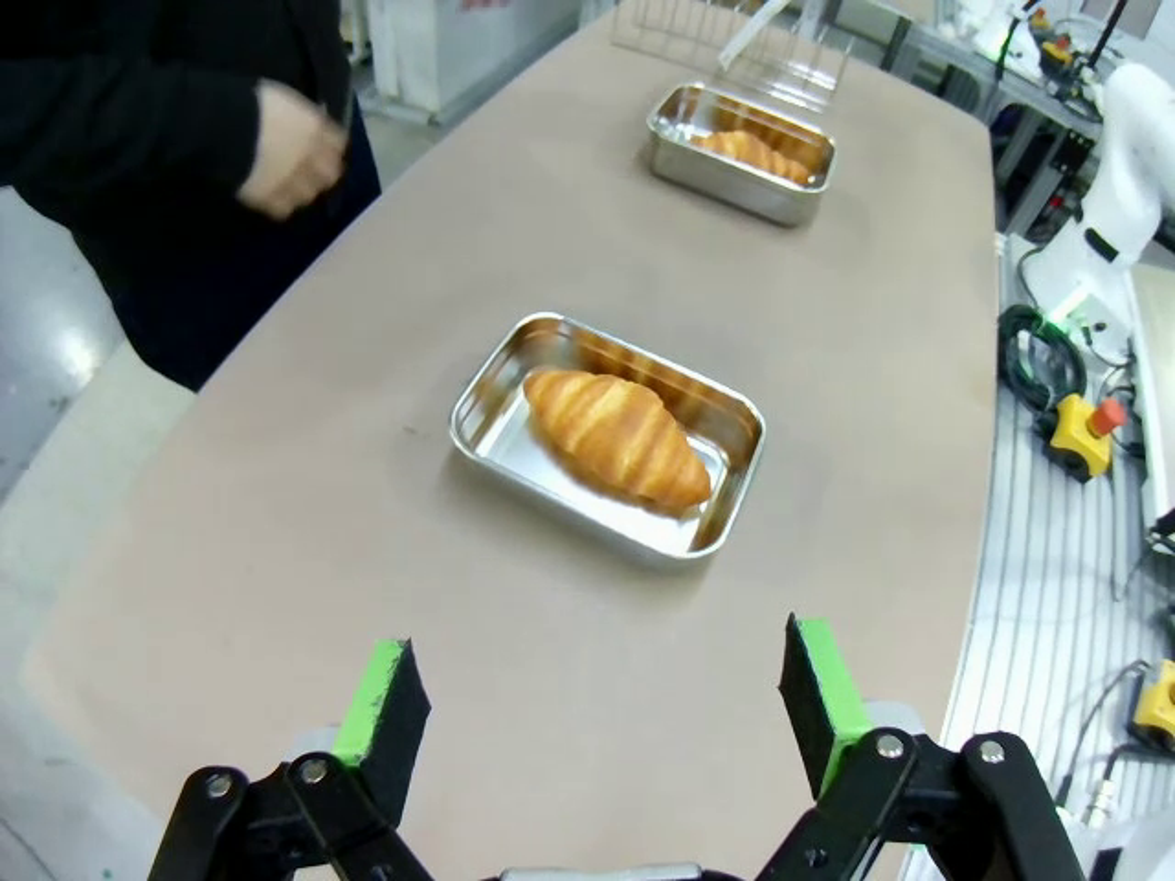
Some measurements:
Prompt: What's the minimum gripper opening that fits around the croissant near (610, 426)? (Unit: cm)
Response: 7.3 centimeters

Prompt: Length of the container near (724, 426) (longest side)? (Unit: cm)
Response: My estimate is 19.9 centimeters.

Prompt: Measure longest side of the croissant near (610, 426). (Unit: cm)
Response: Around 14.0 centimeters, longest side.

